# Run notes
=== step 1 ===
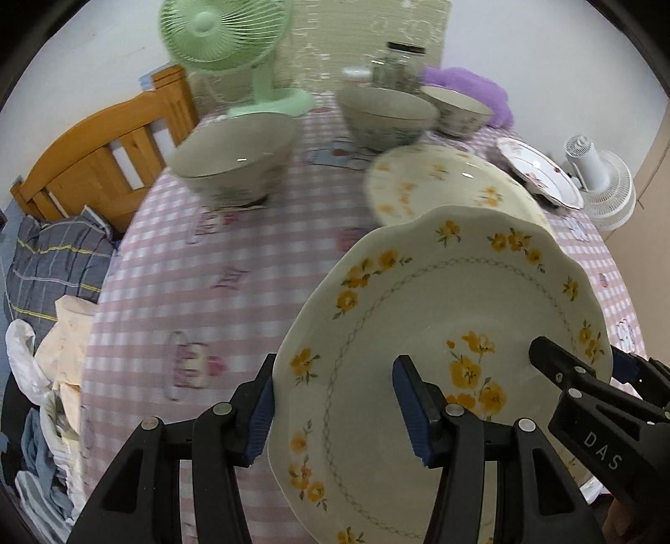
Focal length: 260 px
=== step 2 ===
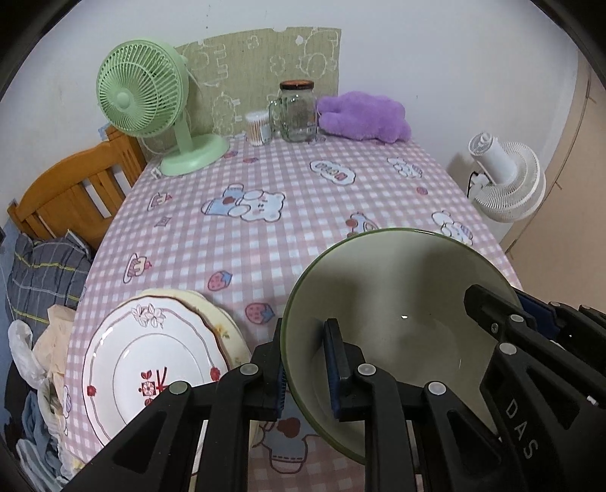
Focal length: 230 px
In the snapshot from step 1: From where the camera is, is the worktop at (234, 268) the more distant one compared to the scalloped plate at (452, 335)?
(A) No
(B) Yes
(B) Yes

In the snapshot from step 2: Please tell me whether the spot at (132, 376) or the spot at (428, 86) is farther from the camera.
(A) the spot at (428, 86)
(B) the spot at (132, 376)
(A) the spot at (428, 86)

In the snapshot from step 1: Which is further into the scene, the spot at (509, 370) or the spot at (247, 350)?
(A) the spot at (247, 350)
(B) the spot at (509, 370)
(A) the spot at (247, 350)

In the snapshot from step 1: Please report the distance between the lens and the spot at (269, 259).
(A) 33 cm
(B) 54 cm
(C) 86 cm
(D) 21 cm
(D) 21 cm

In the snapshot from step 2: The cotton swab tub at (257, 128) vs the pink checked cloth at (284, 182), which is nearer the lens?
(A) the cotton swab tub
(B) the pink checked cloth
(B) the pink checked cloth

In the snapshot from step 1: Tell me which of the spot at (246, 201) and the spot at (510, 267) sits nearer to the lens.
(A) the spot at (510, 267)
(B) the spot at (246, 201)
(A) the spot at (510, 267)

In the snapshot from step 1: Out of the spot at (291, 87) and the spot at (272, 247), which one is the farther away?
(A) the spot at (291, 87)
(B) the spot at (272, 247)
(A) the spot at (291, 87)

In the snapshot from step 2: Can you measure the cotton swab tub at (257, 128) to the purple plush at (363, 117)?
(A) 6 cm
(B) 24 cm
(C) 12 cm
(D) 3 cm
(B) 24 cm

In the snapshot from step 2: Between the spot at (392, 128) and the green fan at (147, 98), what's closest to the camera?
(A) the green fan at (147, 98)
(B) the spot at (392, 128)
(A) the green fan at (147, 98)

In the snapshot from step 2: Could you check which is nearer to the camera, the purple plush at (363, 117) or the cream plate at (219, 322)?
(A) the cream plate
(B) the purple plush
(A) the cream plate

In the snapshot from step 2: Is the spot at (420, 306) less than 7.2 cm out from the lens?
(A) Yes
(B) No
(B) No

